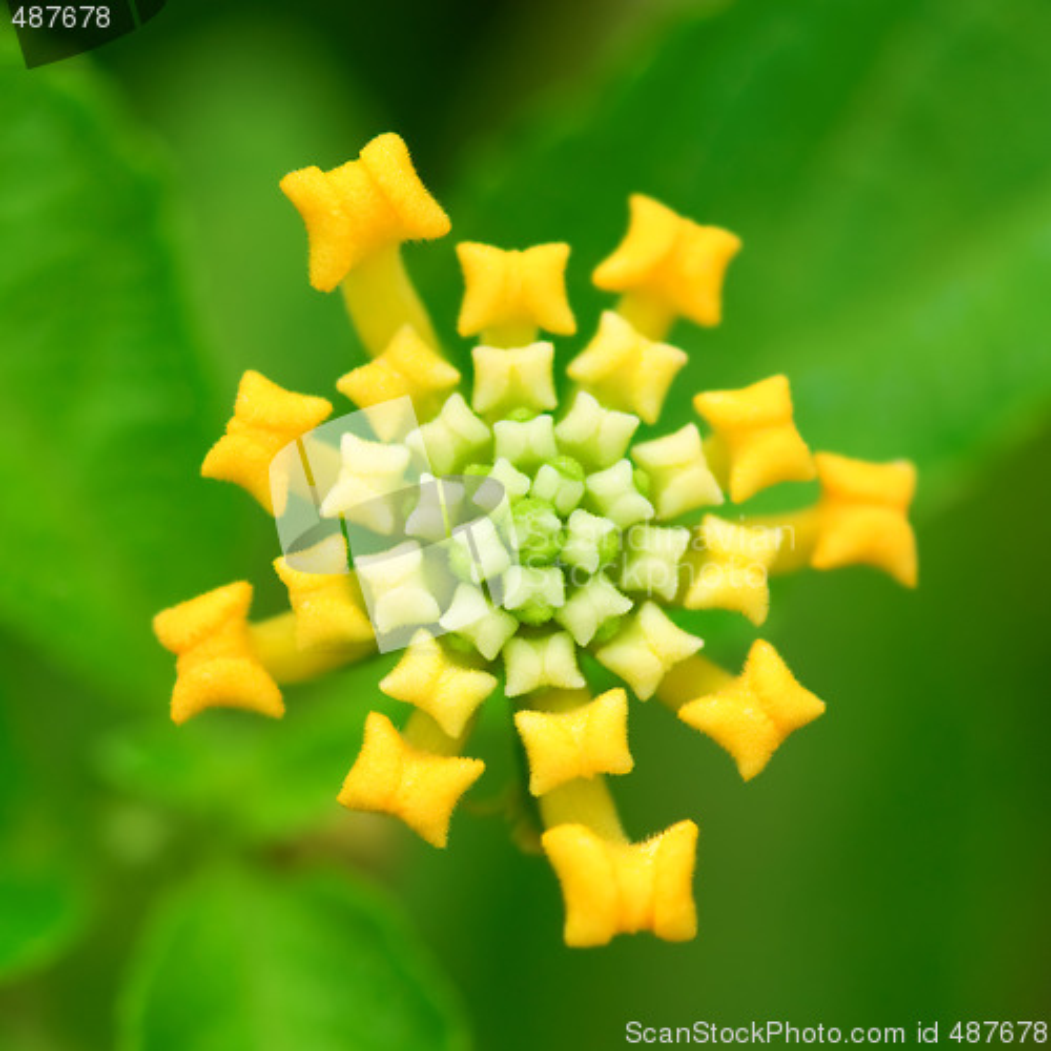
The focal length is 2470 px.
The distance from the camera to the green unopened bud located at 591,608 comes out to 7.3 cm.
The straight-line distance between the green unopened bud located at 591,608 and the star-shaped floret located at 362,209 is 1.4 cm.
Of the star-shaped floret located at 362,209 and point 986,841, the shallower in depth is the star-shaped floret located at 362,209.
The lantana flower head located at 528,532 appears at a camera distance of 7.3 cm.
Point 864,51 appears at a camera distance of 9.0 cm.
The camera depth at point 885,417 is 8.9 cm.
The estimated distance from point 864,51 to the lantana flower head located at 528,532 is 2.8 cm.
